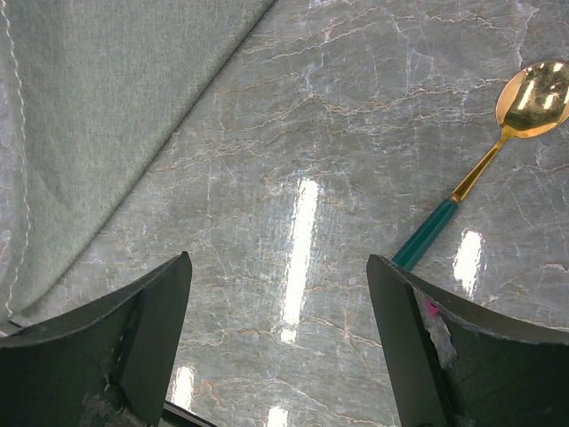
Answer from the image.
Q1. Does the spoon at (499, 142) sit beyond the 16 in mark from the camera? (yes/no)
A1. No.

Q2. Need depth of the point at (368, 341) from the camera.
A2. Approx. 11.0 in.

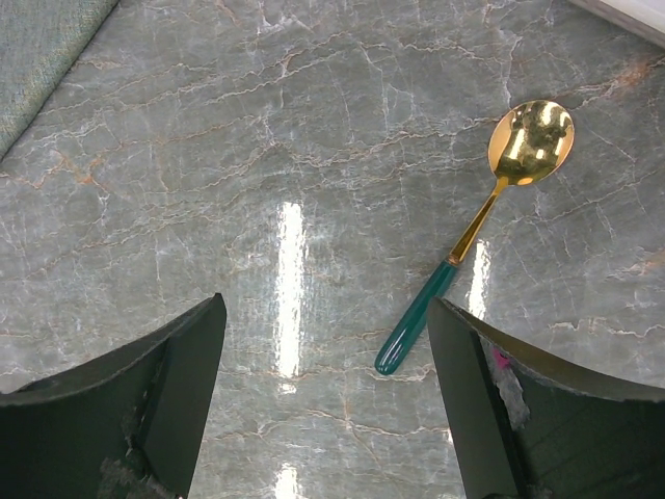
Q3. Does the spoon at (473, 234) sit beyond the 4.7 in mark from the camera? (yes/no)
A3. Yes.

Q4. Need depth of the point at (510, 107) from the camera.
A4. Approx. 9.1 in.

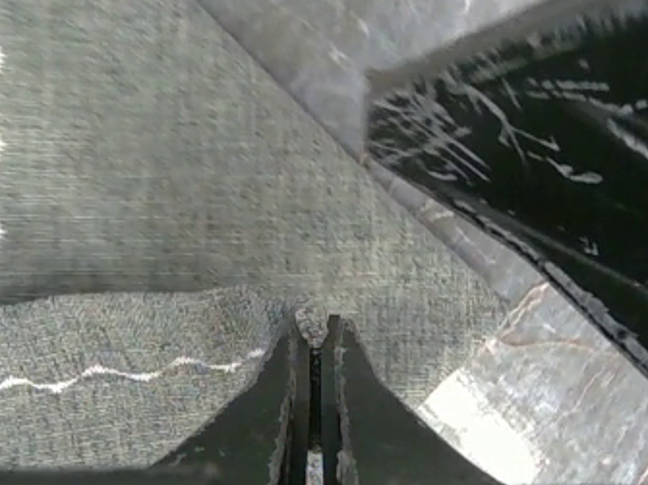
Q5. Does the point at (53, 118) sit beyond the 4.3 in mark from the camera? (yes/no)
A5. Yes.

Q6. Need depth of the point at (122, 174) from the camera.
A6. Approx. 8.0 in.

